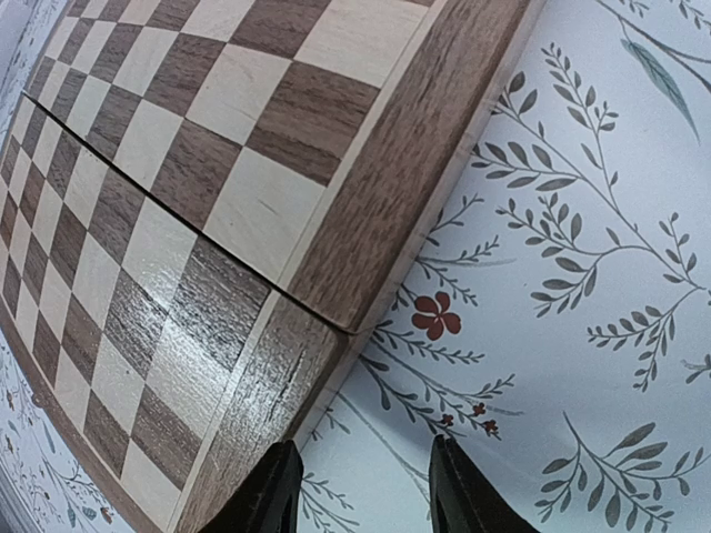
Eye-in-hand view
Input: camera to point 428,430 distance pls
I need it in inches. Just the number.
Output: 4.3
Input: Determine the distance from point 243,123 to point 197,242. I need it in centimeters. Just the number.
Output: 3.8
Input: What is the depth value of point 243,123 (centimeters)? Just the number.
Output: 10.4
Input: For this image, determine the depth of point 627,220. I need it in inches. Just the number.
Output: 3.6
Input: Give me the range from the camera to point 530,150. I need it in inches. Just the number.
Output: 4.0
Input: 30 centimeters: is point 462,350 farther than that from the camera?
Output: No
